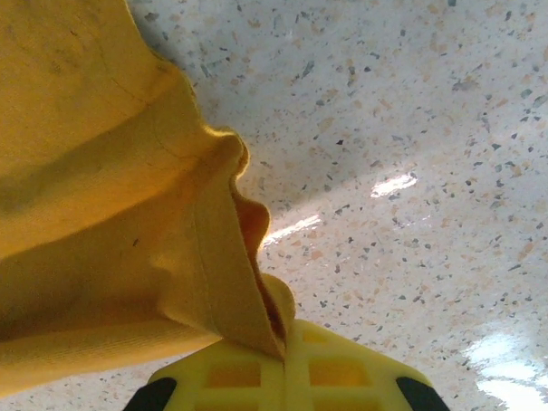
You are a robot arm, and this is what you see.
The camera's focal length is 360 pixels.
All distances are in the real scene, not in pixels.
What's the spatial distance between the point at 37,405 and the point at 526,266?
Roughly 220 mm.
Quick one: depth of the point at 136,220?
Roughly 121 mm.
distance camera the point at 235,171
Roughly 106 mm.
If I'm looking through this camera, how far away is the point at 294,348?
Roughly 74 mm.
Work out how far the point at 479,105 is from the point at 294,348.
Roughly 88 mm.
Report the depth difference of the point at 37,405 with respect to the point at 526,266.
Roughly 36 mm.
